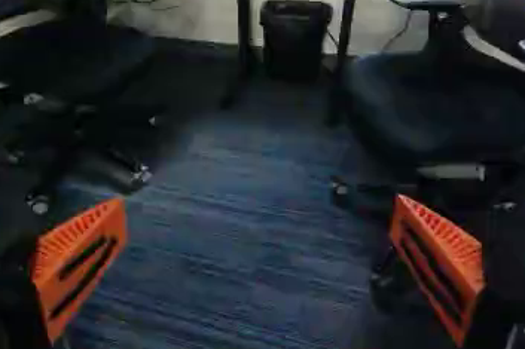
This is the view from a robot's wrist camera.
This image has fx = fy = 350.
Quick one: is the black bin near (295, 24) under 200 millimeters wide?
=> no
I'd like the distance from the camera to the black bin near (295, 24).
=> 178.2 centimeters
